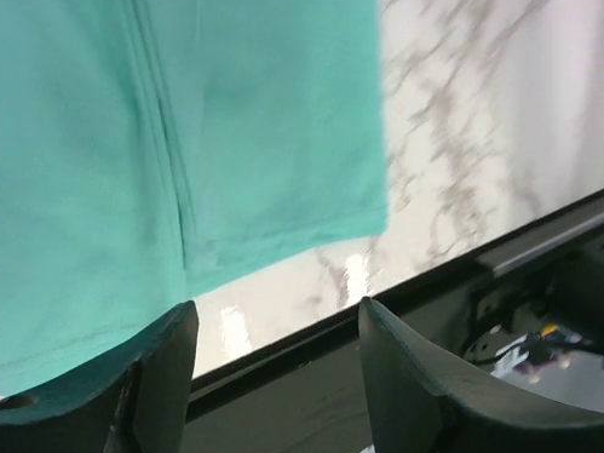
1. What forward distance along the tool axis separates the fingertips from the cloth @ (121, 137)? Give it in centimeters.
8.9 cm forward.
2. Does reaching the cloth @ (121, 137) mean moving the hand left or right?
From what I can see, left.
